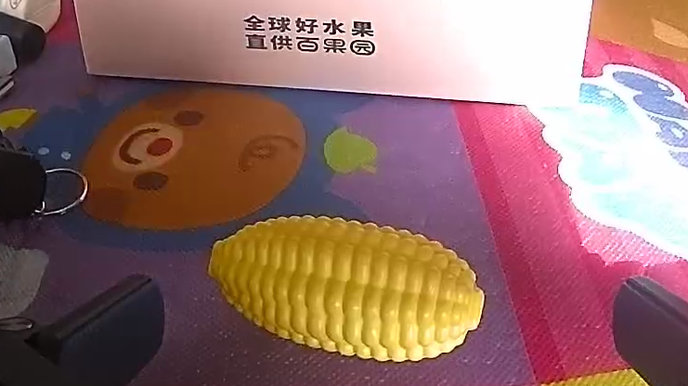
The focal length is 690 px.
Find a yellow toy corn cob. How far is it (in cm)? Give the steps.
Pixel: (321, 280)
Endpoints: (334, 351), (356, 223)
Size in pixels = √((356 − 334)² + (351 − 223)²) = 130 px
Physical size ≈ 2.6 cm
Distance from the camera = focal length × physical size ÷ size in pixels = 690 × 2.6 ÷ 130 = 13.8 cm
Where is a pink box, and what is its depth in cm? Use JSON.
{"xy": [481, 12], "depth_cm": 23.9}
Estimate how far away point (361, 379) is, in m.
0.15
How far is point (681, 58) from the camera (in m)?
0.34
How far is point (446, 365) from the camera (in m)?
0.15
